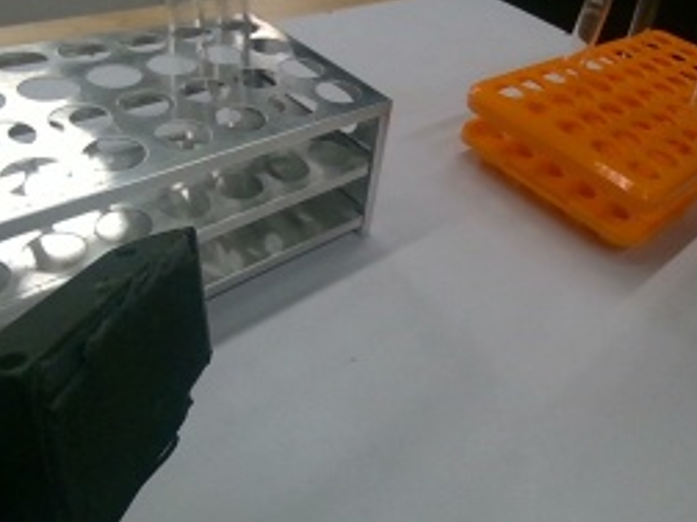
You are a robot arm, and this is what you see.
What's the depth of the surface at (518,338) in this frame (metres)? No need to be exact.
0.26 metres
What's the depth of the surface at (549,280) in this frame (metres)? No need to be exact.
0.29 metres
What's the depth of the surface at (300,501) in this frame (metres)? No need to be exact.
0.20 metres
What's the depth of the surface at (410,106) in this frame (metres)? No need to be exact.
0.40 metres
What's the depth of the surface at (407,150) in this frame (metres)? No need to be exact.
0.36 metres
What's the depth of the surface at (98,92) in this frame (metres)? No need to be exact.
0.23 metres
